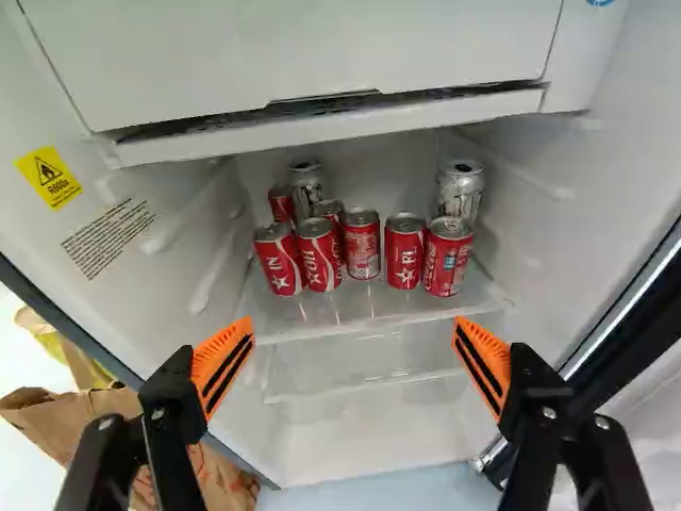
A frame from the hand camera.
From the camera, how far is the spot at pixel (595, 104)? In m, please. About 0.199m
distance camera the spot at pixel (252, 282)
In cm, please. About 43.0cm
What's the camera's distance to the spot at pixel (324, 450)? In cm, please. About 53.4cm
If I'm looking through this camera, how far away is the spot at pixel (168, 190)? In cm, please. About 26.3cm
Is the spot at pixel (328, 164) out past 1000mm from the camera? Nope
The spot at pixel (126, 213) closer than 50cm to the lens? Yep
